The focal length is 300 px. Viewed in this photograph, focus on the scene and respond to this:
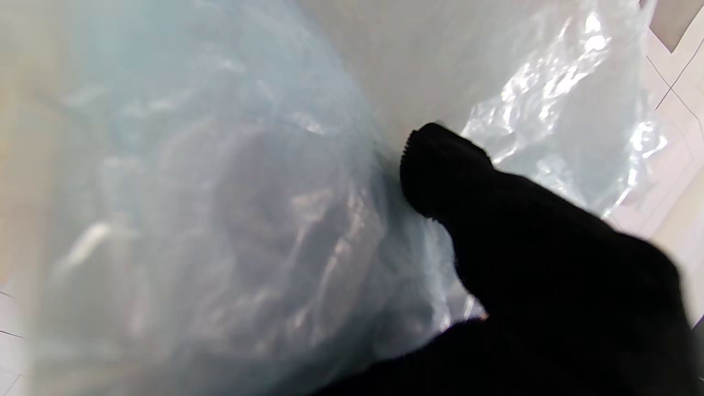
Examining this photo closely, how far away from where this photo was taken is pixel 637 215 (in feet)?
1.937

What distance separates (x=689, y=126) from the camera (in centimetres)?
59.4

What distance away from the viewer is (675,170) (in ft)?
1.977

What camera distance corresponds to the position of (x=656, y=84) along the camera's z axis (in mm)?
563

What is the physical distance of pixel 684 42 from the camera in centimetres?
56.5

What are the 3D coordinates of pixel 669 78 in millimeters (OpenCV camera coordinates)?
(615, -229, 568)

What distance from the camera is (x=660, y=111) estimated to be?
0.574 m

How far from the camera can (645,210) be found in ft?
1.960

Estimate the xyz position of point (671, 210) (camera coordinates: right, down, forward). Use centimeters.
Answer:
(66.8, 2.7, 61.5)

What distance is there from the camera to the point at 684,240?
0.634 m

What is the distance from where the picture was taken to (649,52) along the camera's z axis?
55.2 centimetres
